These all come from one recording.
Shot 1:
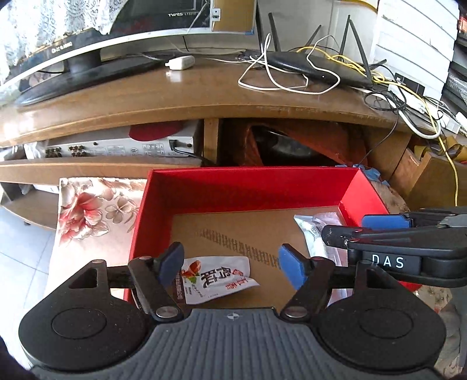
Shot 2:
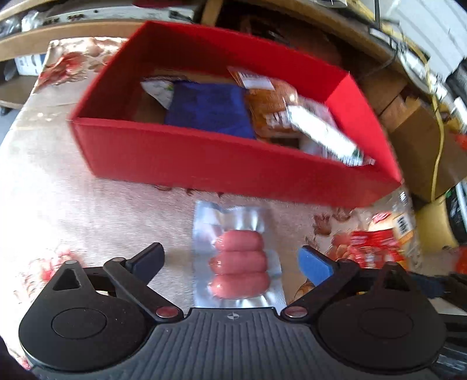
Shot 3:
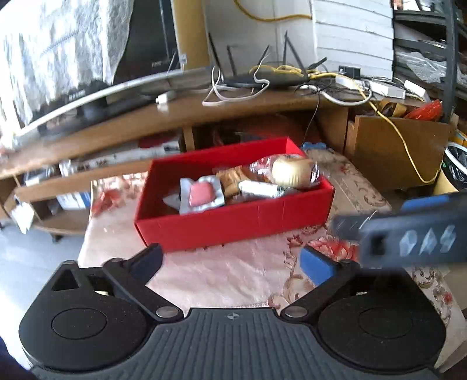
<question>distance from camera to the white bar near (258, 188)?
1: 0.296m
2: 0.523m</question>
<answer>1: 0.296m</answer>
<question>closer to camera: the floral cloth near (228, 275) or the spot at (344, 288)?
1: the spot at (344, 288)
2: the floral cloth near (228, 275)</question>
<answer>1: the spot at (344, 288)</answer>
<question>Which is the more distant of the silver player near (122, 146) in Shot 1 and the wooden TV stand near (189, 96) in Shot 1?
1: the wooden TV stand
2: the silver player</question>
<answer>2: the silver player</answer>
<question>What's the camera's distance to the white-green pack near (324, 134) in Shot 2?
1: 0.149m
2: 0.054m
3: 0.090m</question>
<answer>1: 0.149m</answer>
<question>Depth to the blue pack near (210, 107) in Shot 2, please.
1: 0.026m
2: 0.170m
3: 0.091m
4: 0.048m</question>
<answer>2: 0.170m</answer>
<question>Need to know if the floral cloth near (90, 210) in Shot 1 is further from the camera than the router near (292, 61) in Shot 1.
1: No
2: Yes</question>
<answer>1: No</answer>
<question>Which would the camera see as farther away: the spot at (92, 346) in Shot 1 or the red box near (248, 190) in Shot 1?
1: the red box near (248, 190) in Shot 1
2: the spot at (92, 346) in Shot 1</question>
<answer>1: the red box near (248, 190) in Shot 1</answer>
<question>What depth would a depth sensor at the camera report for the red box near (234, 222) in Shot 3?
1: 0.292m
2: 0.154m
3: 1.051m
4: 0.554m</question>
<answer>1: 0.292m</answer>
